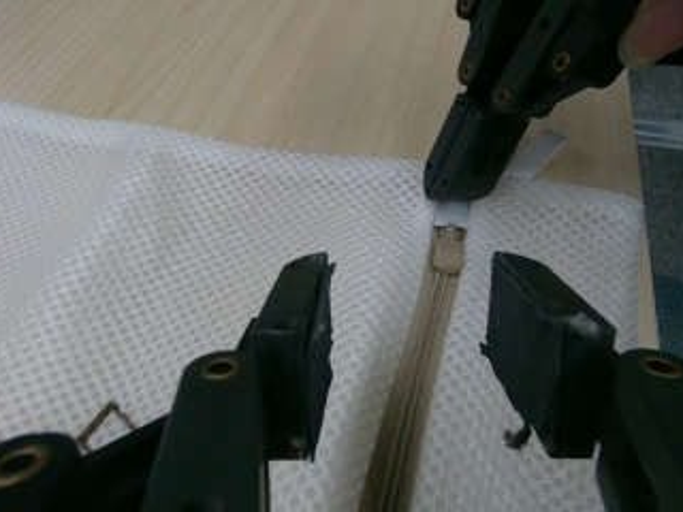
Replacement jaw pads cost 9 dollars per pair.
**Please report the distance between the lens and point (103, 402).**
15.6 cm

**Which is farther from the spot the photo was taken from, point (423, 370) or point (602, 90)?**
point (602, 90)

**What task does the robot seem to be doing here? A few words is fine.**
Working a zipper on a mesh bag

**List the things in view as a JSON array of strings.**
["white mesh bag", "zipper", "zipper slider", "black gripper jaws", "second black gripper", "wooden table", "part of a finger"]

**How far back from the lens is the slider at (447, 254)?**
16.9 cm

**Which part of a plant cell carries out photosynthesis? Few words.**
The chloroplast

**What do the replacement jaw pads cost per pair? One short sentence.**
They cost 9 dollars per pair.

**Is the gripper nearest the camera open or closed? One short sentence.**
The gripper nearest the camera is open.

